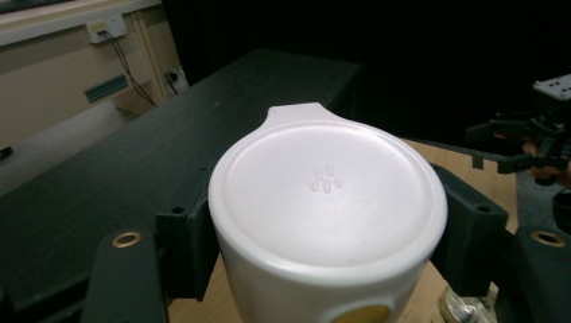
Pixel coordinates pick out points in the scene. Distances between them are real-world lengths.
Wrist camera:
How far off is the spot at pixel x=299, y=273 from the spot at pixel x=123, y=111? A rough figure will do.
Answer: 248 centimetres
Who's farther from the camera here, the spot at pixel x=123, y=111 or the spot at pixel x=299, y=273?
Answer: the spot at pixel x=123, y=111
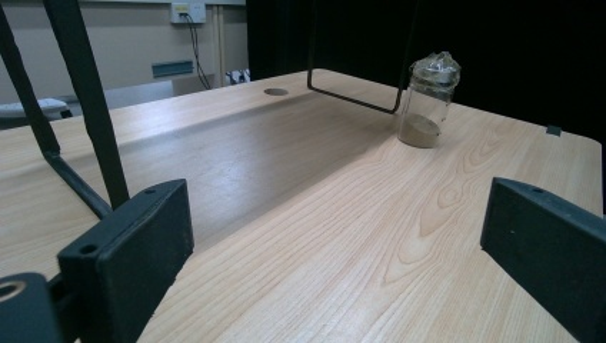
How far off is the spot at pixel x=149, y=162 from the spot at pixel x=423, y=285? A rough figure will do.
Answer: 38 centimetres
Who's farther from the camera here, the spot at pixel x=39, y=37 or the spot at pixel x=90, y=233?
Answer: the spot at pixel x=39, y=37
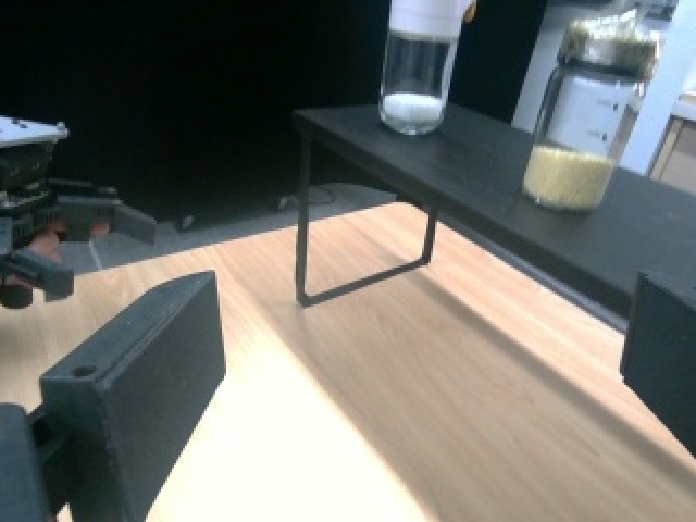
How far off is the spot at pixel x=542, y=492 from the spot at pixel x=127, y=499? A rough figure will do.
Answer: 44 centimetres
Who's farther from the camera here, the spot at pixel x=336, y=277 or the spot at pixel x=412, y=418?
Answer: the spot at pixel x=336, y=277
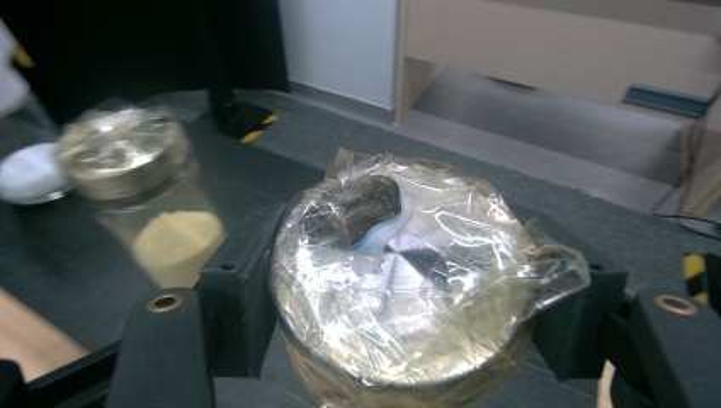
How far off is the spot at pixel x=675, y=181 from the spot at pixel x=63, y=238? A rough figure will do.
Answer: 209 centimetres
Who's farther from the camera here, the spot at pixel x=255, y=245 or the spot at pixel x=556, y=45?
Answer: the spot at pixel x=556, y=45
